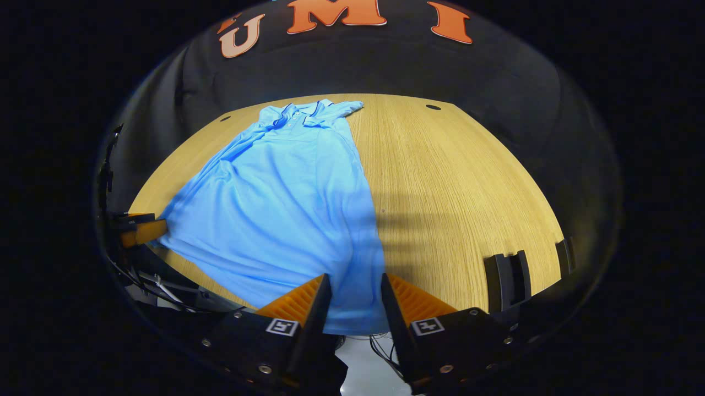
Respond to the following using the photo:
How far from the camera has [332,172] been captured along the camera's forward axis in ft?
0.739

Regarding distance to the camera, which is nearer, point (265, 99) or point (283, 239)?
point (283, 239)

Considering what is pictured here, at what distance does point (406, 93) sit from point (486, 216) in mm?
629

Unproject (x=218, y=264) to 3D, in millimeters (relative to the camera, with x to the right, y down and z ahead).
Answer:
(-142, 74, 136)

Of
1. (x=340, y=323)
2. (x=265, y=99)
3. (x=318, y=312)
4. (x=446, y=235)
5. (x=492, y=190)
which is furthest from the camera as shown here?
(x=265, y=99)

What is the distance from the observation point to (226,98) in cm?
51.9

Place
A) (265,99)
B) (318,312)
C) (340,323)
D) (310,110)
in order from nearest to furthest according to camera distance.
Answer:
1. (318,312)
2. (340,323)
3. (310,110)
4. (265,99)

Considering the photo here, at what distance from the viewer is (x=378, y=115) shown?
1.281ft

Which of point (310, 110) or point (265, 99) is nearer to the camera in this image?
point (310, 110)

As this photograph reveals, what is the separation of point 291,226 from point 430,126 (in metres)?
0.375

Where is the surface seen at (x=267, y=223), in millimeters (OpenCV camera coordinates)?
(-91, 25, 172)

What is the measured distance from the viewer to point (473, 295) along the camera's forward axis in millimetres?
119

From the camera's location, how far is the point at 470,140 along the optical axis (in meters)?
0.313

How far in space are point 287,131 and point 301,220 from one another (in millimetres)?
259

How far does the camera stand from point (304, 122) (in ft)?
1.096

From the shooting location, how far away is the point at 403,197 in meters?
0.203

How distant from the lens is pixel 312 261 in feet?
0.481

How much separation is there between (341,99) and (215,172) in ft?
1.607

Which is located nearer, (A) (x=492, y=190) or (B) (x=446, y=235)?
(B) (x=446, y=235)

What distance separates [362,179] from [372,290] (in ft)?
0.473

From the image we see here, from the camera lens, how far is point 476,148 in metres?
0.288

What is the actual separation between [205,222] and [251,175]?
0.103m

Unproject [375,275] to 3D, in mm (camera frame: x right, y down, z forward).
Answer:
(19, 71, 140)
